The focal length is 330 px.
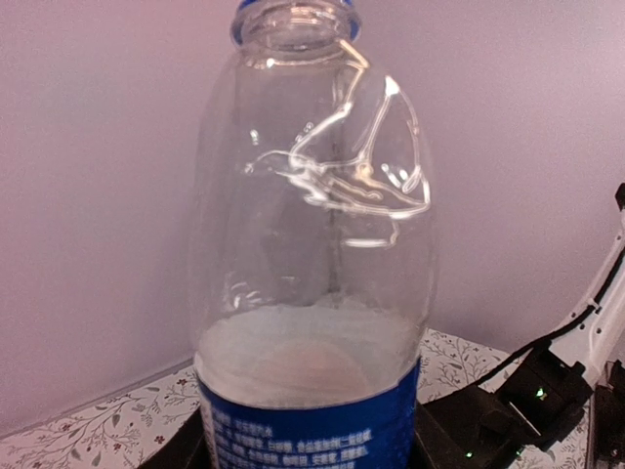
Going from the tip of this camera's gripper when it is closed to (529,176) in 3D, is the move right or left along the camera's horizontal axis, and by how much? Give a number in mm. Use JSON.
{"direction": "right", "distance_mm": 462}

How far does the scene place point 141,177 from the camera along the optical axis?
1.677 feet

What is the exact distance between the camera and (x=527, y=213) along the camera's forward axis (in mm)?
605

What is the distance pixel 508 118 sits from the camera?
59.3 centimetres

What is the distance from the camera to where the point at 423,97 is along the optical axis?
71.4 centimetres

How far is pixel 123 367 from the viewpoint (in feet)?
1.717

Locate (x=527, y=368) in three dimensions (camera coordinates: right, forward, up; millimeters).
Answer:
(203, 245, -128)

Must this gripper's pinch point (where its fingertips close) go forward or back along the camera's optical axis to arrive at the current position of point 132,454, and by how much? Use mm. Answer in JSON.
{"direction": "back", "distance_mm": 40}

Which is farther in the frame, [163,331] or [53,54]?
[163,331]

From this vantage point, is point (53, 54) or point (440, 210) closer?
point (53, 54)

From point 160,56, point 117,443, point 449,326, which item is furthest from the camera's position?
point 449,326

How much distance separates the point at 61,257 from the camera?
42.2 centimetres

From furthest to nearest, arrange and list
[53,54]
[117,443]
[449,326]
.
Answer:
[449,326] > [117,443] > [53,54]

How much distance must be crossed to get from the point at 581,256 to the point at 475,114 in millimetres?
385

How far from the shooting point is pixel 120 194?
1.600 feet

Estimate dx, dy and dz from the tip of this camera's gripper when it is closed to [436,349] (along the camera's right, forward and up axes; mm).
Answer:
(274, 562, -205)

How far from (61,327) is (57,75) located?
39.9 cm

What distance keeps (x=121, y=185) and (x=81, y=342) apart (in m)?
0.280

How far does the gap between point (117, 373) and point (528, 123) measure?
3.126ft

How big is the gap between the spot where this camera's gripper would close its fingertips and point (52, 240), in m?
0.506

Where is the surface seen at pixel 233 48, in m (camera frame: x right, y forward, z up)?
(-0.151, 0.592, 0.366)

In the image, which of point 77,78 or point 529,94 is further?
point 529,94

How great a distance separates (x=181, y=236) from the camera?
0.591m

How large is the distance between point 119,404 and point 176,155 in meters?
0.457

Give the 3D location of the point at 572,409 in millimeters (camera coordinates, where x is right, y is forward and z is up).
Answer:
(221, 190, -150)

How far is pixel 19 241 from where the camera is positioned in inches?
14.38

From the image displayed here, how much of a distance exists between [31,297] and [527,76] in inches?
39.26
